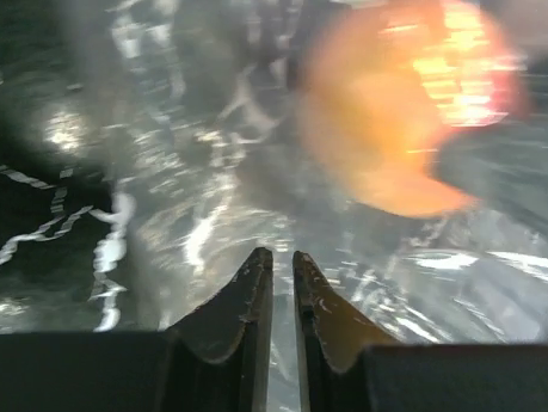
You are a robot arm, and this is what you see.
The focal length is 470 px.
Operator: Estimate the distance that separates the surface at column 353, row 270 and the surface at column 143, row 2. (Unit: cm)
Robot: 15.9cm
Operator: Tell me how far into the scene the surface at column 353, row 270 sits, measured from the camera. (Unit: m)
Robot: 0.243m
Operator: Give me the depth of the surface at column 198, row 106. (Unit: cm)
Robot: 17.4cm
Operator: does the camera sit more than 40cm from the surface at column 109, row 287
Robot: no
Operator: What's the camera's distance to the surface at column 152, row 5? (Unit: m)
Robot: 0.157m
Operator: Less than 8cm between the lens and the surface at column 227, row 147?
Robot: no
